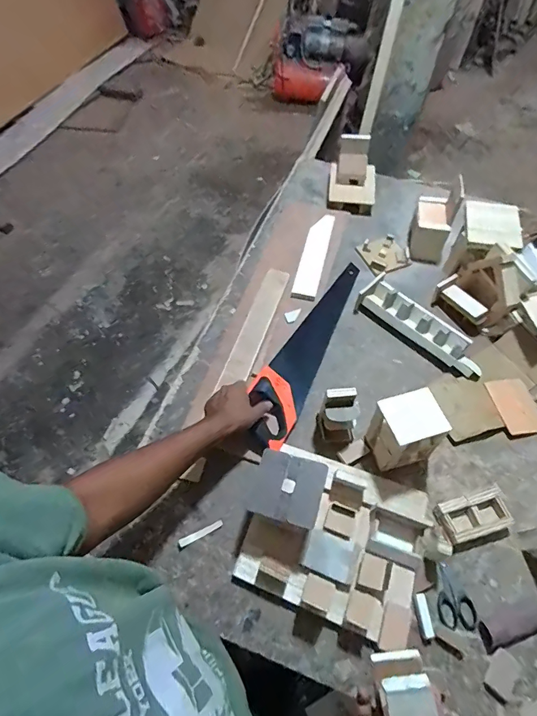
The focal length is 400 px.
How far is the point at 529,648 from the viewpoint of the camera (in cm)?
60.2

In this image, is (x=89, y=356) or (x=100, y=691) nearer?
(x=100, y=691)

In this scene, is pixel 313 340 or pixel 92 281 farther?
pixel 92 281

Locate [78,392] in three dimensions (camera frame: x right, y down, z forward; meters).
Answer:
(-0.841, 0.151, 1.767)

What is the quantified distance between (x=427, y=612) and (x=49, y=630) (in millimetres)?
573

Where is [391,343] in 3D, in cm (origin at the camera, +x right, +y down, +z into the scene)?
(27.6, -3.2, 89.7)

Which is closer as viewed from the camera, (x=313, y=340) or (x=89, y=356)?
(x=313, y=340)

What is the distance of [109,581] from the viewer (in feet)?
1.207

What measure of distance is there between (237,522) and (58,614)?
439 millimetres

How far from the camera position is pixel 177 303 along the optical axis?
6.586ft

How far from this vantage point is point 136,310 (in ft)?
6.628

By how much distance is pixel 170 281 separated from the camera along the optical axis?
2.089m

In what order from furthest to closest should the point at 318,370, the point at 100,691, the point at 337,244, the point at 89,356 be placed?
the point at 89,356 > the point at 337,244 > the point at 318,370 > the point at 100,691

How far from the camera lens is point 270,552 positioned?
660 millimetres

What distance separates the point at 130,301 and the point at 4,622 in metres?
1.933

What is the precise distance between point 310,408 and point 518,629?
0.474 metres

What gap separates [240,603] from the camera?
24.84 inches

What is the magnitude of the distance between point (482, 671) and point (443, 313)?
0.668 m

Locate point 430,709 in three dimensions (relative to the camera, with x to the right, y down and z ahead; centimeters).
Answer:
(16.1, 34.8, 39.6)

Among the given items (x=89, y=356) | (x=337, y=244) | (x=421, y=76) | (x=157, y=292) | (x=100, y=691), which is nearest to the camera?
(x=100, y=691)

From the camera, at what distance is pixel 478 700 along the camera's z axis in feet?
1.890

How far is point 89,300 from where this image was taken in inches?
78.82

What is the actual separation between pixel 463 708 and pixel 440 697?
36mm
